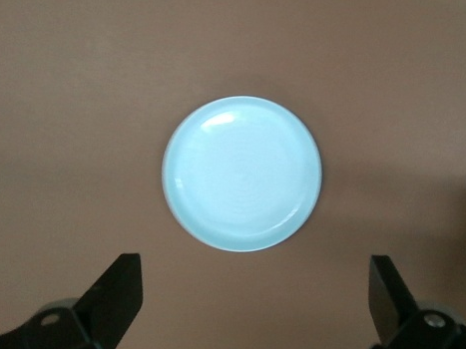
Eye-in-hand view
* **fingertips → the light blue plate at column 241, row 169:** 310 mm
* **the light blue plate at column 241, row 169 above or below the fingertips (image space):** above
